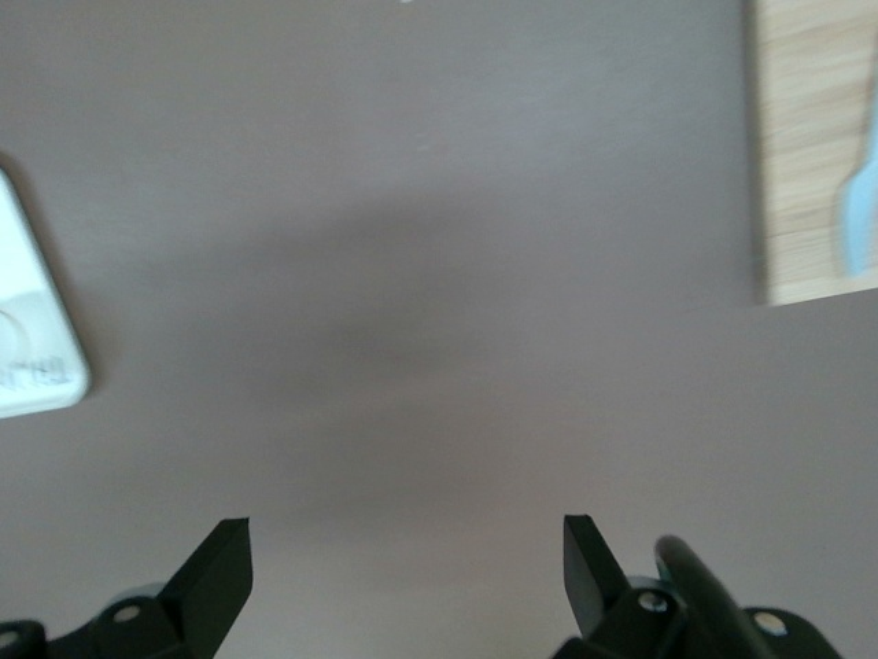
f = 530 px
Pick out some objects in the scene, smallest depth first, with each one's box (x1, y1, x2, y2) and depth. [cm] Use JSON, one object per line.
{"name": "wooden board", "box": [755, 0, 878, 303], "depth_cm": 35.3}
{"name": "white plastic box", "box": [0, 170, 89, 419], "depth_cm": 46.2}

